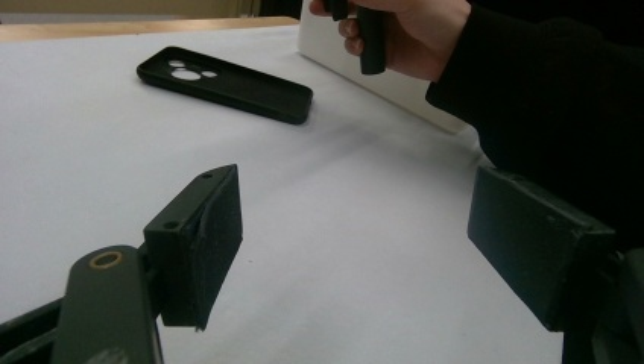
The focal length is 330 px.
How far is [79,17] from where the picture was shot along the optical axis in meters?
1.411

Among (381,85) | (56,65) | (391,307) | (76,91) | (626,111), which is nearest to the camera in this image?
(391,307)

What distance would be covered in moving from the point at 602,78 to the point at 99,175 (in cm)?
36.5

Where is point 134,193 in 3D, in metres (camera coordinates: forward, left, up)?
(0.206, 0.118, -0.007)

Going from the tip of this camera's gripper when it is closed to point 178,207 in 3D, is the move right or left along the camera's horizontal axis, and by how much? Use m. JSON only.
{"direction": "left", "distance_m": 0.041}

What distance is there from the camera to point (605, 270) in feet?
0.226

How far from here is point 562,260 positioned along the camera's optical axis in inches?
2.82

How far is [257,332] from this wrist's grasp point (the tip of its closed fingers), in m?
0.095

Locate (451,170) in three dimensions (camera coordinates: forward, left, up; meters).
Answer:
(0.331, -0.130, 0.012)

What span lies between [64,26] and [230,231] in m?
0.490

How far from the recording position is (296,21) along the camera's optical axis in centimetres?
66.7

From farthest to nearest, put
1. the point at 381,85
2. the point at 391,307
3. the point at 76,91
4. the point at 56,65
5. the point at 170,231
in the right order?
the point at 381,85, the point at 56,65, the point at 76,91, the point at 391,307, the point at 170,231

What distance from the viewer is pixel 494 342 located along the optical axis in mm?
189

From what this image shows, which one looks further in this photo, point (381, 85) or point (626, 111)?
point (381, 85)

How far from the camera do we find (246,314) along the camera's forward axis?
0.541ft

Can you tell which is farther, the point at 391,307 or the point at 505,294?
the point at 505,294

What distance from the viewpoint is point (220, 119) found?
0.297 m

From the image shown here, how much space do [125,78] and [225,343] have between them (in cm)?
27.4

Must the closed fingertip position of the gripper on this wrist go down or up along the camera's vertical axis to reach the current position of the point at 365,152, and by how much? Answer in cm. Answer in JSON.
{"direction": "up", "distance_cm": 3.0}

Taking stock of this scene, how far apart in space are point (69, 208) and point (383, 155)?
0.247 metres

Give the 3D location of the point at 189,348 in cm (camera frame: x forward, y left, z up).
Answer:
(14.6, 5.9, -7.4)

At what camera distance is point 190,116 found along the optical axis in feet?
0.946

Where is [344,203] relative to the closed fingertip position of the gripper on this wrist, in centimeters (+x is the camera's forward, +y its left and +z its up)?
(13.8, -0.7, -1.4)

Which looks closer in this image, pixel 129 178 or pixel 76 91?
pixel 129 178

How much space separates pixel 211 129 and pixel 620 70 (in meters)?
0.322

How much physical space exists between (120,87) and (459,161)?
33.9 cm

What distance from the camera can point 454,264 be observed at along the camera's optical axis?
22.9 centimetres
